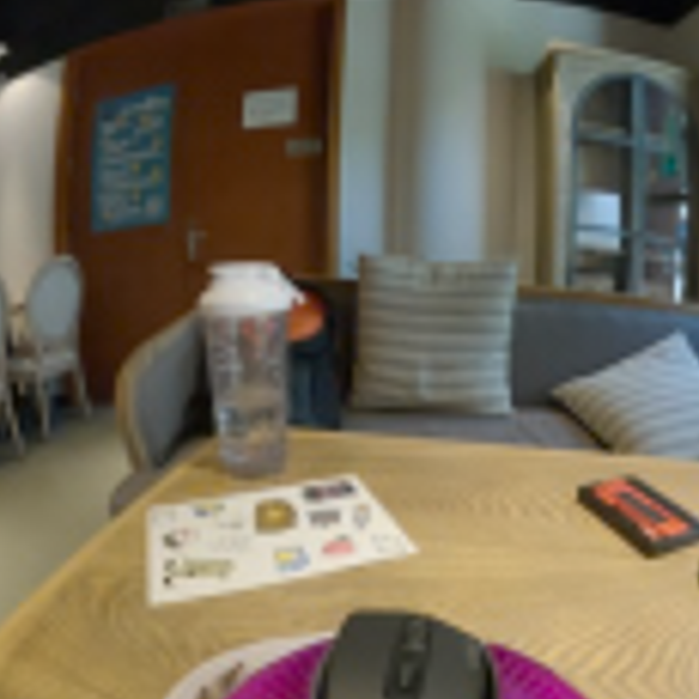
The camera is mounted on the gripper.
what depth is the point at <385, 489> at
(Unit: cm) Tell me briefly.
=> 52cm or so.
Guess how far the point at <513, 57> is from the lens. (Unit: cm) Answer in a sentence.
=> It's roughly 246cm from the lens.
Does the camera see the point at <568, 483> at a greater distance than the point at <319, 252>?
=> no
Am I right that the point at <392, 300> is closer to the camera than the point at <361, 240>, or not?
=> yes
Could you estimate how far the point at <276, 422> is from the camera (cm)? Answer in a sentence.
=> It's roughly 55cm from the lens.
